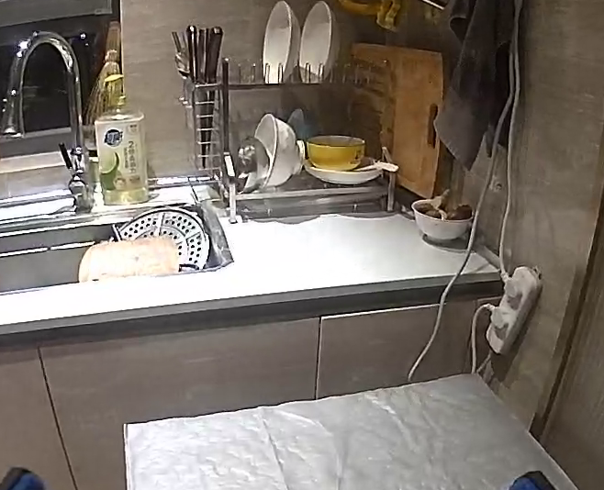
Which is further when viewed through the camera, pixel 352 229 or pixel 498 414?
pixel 352 229

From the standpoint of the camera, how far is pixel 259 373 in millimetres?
908

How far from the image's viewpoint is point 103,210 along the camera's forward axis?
4.034 feet

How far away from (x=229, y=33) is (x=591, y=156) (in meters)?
0.848

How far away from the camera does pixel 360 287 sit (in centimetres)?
89.9

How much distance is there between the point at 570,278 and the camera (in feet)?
2.640

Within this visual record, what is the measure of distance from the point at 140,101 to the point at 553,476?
112.0 centimetres

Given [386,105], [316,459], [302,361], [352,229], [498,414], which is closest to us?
[316,459]

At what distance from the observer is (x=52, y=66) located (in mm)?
1309

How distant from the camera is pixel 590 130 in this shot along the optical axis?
733 mm

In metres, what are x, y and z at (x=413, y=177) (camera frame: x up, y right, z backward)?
(0.144, 0.231, -1.162)

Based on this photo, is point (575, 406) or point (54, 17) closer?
point (575, 406)

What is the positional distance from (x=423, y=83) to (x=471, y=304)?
0.440 m

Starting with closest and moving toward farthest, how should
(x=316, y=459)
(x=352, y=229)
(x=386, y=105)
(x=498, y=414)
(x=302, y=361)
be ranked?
(x=316, y=459) → (x=498, y=414) → (x=302, y=361) → (x=352, y=229) → (x=386, y=105)

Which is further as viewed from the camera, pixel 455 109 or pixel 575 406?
pixel 455 109

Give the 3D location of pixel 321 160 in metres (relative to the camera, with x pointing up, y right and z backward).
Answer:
(0.178, 0.042, -1.177)

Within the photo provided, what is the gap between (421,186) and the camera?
44.72 inches

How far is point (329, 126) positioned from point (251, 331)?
68.7 centimetres

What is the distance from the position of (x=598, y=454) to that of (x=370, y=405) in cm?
36.1

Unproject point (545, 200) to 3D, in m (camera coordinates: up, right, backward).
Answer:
(0.081, 0.390, -0.850)

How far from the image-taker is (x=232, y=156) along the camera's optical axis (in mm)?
1122

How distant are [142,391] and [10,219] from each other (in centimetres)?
59.4

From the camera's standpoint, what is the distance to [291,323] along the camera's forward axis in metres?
0.888
